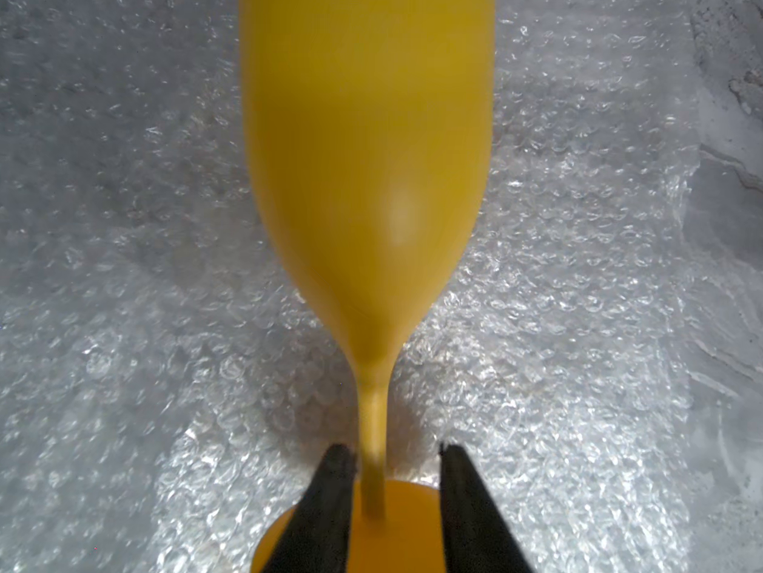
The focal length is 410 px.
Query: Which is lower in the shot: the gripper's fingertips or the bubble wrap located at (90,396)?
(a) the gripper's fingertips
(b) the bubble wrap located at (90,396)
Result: a
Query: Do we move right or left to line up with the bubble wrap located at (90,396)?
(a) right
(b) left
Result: b
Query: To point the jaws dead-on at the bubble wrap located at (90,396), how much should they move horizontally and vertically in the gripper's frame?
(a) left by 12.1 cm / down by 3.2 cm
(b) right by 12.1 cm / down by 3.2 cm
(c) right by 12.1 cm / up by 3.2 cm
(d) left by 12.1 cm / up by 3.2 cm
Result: a
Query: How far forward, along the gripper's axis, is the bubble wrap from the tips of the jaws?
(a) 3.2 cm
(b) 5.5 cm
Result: b
